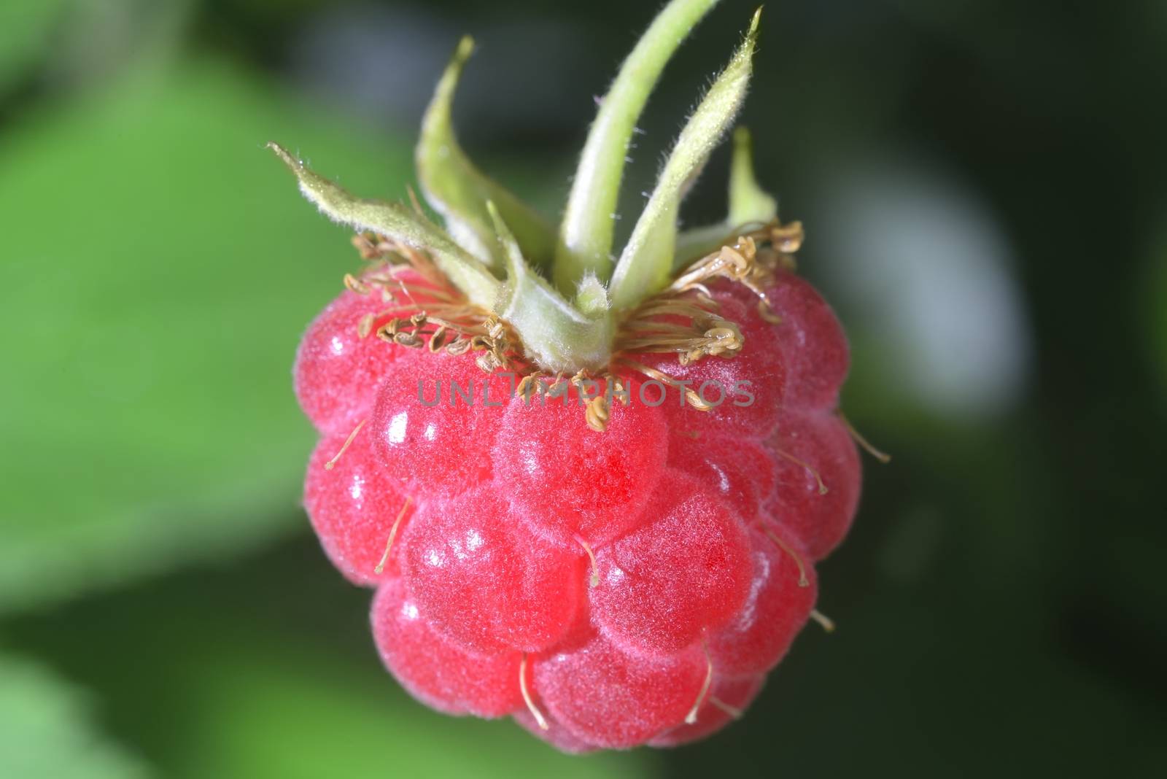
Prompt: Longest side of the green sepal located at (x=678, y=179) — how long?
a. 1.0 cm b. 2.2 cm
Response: a.

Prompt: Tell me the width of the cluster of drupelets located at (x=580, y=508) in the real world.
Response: 1.7 cm

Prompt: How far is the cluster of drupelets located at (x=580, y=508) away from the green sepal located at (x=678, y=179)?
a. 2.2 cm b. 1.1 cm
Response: b.

